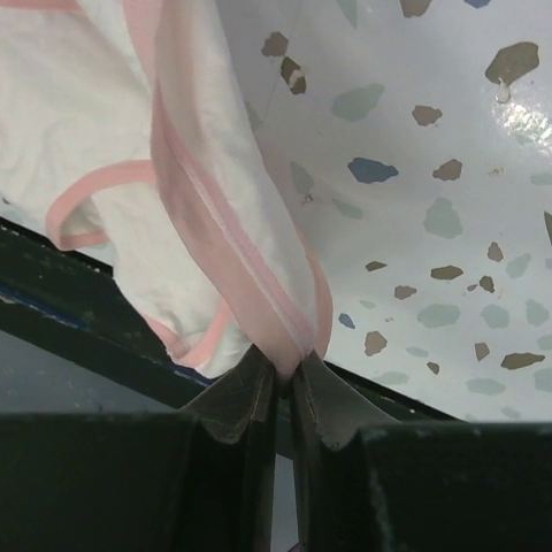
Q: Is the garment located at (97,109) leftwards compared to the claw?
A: Yes
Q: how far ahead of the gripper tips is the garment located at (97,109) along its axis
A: Roughly 8.1 cm ahead of the tips.
